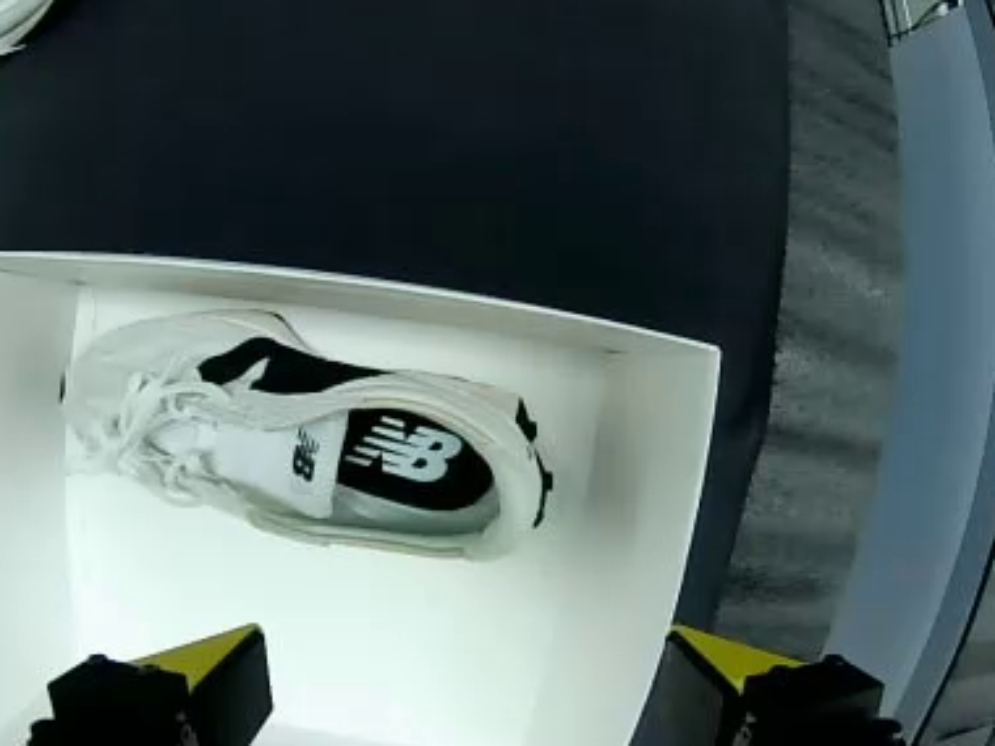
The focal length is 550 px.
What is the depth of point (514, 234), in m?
0.320
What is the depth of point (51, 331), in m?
0.290
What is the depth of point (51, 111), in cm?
29.6
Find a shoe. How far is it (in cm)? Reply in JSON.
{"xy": [208, 407], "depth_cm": 24.3}
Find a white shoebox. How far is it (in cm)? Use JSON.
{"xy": [459, 700], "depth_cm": 35.1}
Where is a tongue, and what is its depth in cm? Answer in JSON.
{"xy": [291, 467], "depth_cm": 24.6}
